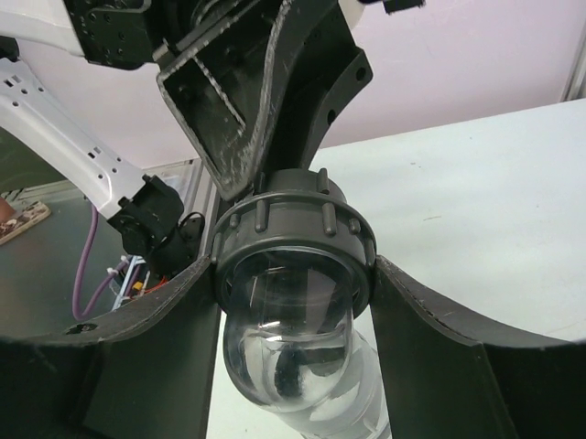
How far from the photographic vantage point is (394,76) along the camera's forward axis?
2.239 feet

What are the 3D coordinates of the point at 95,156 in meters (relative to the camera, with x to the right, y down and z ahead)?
(-0.241, -0.078, 0.425)

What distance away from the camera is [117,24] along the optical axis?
0.807ft

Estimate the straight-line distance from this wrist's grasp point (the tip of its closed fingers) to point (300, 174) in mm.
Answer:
38

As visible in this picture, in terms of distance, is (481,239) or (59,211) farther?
(59,211)

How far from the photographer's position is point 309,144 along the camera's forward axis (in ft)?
0.609

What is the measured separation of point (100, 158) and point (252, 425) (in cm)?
35.1

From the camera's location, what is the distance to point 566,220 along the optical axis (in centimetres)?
48.3

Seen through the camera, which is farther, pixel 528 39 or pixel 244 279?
pixel 528 39

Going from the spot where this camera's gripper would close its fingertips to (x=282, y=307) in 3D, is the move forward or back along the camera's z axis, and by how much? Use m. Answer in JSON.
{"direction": "back", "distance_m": 0.024}

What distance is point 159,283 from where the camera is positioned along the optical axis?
0.527m

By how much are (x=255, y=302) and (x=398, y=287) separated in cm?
5.1

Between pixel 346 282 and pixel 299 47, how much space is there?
0.115 metres

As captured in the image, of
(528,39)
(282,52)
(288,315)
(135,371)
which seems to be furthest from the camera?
(528,39)

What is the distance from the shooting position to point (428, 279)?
1.504ft

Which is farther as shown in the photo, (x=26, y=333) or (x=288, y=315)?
(x=26, y=333)

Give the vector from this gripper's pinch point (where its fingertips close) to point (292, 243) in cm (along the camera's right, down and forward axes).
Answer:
(0.0, -0.9, -2.6)

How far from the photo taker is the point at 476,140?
0.651 m

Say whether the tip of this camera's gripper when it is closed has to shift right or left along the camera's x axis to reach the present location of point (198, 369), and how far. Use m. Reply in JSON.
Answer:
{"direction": "left", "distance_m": 0.031}

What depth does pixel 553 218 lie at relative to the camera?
491 millimetres

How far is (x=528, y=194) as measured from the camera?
530 millimetres

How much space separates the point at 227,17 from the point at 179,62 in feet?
0.112

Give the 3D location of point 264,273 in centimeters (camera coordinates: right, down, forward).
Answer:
(-1.2, 1.9, 13.2)

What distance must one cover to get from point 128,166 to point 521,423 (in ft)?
1.577

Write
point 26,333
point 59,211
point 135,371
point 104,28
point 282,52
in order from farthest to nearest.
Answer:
point 59,211, point 26,333, point 104,28, point 282,52, point 135,371

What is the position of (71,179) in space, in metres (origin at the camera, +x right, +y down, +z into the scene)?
(-0.272, -0.051, 0.428)
